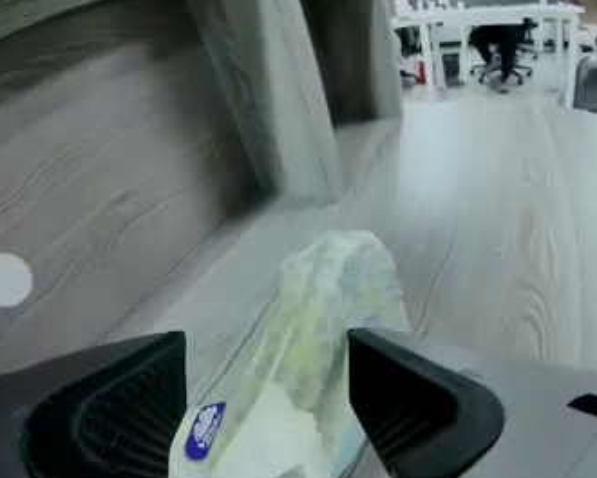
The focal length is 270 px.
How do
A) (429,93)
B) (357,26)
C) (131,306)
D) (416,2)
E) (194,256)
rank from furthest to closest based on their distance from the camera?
(429,93), (416,2), (357,26), (194,256), (131,306)

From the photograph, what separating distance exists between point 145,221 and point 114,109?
0.12 metres

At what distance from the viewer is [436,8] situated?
1536 mm

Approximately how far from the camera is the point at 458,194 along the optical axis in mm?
270

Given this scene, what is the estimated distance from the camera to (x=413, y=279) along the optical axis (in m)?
0.22

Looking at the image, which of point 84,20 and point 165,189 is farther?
point 165,189

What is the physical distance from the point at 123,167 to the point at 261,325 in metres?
0.19

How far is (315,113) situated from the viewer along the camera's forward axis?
248mm

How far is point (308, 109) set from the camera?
0.803 feet

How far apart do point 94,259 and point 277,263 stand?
7.07 inches

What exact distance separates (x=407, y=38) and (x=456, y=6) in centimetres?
132.3

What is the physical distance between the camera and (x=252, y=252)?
28.9 centimetres

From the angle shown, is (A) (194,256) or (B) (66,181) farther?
(A) (194,256)

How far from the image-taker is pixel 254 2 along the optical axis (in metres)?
0.18

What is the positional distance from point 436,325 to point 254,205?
0.825ft

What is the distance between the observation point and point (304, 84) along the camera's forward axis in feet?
0.75

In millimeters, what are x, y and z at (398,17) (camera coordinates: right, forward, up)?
(836, 1666, 1664)

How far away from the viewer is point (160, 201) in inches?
10.39

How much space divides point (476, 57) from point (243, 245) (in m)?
3.23

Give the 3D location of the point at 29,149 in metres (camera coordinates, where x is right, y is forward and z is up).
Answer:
(-0.213, 0.148, 0.065)

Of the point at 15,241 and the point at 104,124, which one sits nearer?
the point at 15,241

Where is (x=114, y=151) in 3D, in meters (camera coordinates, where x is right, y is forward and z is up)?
(-0.170, 0.210, 0.079)

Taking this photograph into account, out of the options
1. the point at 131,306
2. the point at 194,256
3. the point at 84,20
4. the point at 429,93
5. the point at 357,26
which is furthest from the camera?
the point at 429,93
